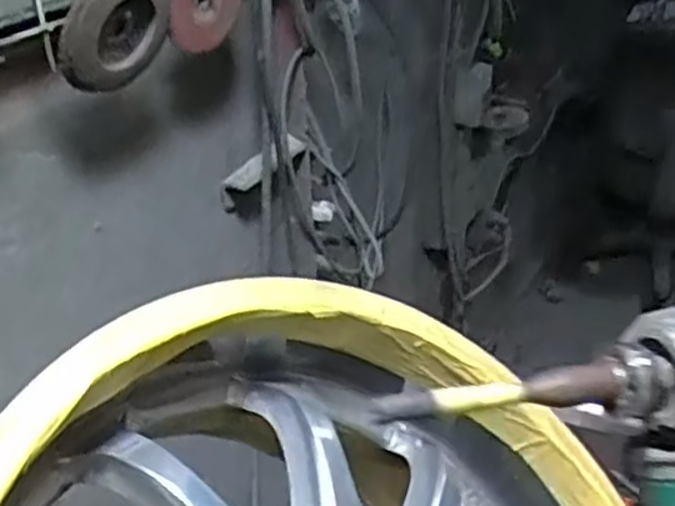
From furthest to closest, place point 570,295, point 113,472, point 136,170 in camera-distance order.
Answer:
point 570,295 > point 136,170 > point 113,472

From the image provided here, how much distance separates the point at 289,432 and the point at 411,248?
3.146ft

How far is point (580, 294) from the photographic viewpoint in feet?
6.758

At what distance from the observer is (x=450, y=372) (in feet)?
1.795

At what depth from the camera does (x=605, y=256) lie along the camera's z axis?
2.073 meters

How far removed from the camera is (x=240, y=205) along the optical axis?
830 mm

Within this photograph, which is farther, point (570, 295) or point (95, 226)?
point (570, 295)

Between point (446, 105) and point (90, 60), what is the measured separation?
850 millimetres

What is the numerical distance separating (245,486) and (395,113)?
569 mm

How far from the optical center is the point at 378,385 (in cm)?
56.0

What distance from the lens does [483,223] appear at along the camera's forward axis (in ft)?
5.257

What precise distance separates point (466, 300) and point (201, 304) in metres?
1.129

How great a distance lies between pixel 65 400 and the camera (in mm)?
371

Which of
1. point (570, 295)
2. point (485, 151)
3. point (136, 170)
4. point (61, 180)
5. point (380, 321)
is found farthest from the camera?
point (570, 295)

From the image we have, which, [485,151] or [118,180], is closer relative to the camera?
[118,180]

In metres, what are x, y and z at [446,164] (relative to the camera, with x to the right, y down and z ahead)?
(0.187, -0.152, 1.385)

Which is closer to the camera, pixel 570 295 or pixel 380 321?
pixel 380 321

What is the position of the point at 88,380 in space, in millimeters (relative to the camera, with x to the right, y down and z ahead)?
(-119, 61, 382)

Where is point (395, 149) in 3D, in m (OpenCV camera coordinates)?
(0.084, -0.151, 1.176)

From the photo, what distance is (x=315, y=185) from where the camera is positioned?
927 mm

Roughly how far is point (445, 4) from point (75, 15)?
836 mm

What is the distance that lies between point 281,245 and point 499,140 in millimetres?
783

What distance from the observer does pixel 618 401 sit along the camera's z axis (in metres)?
0.323
